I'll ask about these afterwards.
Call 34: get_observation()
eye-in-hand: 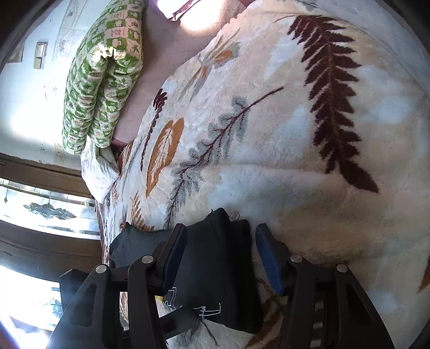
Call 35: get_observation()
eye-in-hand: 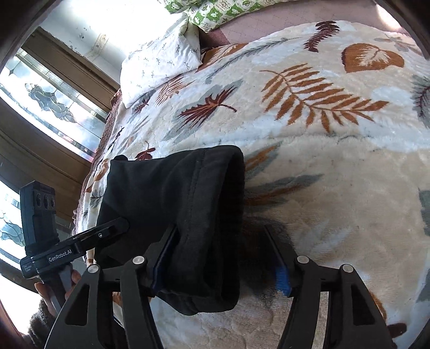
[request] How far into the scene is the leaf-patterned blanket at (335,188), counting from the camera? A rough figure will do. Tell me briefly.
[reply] Its depth is about 102 millimetres.
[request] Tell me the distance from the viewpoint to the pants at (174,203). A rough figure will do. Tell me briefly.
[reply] It's 111 millimetres away.
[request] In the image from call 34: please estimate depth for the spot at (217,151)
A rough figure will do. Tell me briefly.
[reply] Somewhere near 169 millimetres.
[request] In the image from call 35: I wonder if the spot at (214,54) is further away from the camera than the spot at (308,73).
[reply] Yep.
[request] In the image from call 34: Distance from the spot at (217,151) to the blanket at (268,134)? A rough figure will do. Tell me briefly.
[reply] ~61 millimetres
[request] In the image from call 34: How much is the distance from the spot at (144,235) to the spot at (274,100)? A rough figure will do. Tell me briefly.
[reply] Close to 272 millimetres.
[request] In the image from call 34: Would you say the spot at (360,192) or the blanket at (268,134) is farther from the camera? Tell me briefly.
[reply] The blanket at (268,134) is further away.
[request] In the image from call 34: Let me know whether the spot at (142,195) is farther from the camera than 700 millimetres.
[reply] Nope.
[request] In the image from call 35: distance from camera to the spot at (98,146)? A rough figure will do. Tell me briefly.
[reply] Roughly 626 millimetres from the viewpoint.
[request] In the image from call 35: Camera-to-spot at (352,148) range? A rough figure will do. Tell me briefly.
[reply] 104 millimetres.
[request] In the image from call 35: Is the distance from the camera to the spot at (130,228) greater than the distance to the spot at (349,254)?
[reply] Yep.
